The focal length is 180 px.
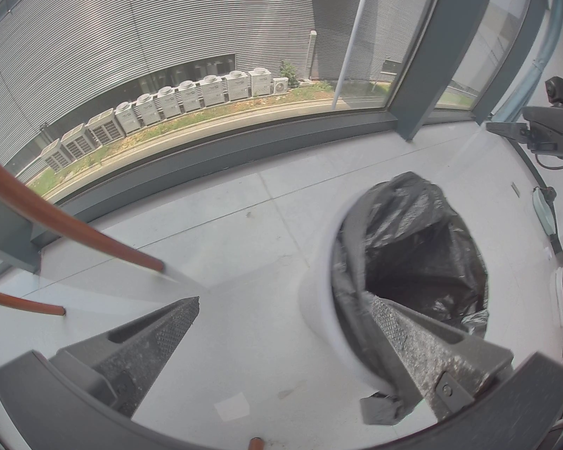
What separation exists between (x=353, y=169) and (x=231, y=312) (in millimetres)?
505

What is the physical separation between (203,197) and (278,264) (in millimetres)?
248

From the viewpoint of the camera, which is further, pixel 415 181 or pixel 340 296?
pixel 415 181

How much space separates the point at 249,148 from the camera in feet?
1.491

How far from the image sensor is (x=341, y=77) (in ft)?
1.446

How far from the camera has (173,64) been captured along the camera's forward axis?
0.251 meters

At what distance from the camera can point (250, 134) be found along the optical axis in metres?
0.474

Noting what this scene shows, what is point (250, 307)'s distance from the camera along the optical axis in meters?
0.345

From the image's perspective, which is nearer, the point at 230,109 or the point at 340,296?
the point at 340,296

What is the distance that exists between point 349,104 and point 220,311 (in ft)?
2.433

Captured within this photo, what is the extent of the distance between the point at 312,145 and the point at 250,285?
0.453m

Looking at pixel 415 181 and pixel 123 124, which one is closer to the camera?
pixel 415 181

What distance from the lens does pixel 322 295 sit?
14.0 centimetres

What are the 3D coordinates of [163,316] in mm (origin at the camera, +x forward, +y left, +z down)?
(69, 52, 42)

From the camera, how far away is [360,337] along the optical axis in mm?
126

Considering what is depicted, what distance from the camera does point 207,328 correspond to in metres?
0.318

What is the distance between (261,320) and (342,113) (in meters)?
0.685

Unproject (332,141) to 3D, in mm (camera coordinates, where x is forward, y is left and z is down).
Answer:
(572, -174, -283)

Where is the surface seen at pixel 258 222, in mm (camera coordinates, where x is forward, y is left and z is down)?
(423, 54, -5)

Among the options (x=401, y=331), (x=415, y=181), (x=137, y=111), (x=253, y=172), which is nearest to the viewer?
(x=401, y=331)

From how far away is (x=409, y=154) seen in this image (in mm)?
605

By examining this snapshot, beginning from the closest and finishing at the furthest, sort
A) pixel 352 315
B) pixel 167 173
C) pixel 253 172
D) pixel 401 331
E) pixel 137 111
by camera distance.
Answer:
pixel 401 331 → pixel 352 315 → pixel 137 111 → pixel 167 173 → pixel 253 172

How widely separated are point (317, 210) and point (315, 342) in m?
0.298
